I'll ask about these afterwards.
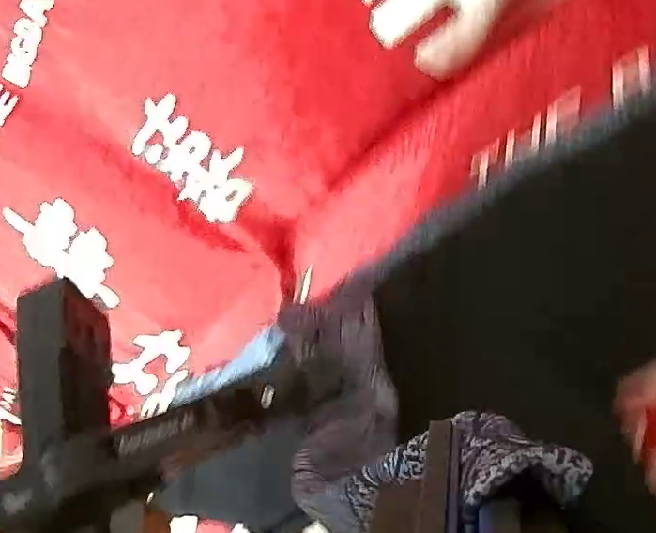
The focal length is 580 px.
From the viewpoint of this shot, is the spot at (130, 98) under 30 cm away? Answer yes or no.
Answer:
No
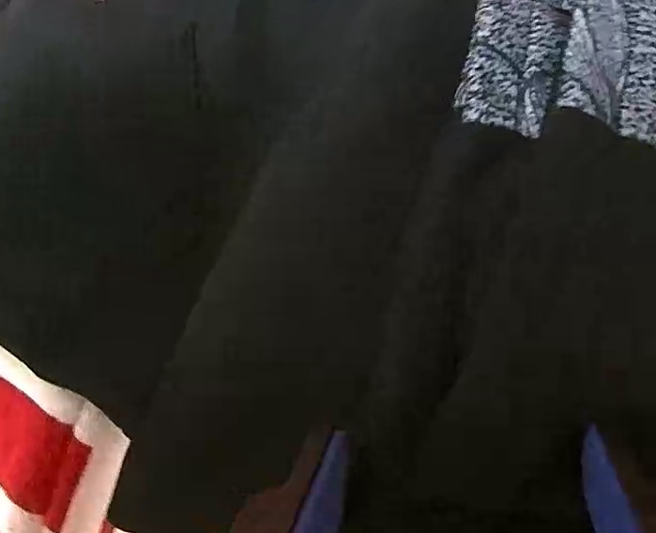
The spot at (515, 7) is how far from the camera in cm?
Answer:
14.4 cm
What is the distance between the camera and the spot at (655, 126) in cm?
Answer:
12.2 cm
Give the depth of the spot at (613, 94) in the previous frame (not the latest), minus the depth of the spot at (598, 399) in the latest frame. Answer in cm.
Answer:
17.5 cm
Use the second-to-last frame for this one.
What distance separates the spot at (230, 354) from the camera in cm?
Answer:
74.5 cm
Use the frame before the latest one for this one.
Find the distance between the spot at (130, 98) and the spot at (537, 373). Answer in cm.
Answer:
45.6 cm
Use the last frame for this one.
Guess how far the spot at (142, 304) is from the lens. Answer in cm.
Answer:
17.2 cm
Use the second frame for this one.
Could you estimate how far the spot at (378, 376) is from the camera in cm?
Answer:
12.7 cm
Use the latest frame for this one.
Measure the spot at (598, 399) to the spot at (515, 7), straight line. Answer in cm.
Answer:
10.8 cm
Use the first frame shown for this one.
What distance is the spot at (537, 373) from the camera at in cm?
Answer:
26.7 cm
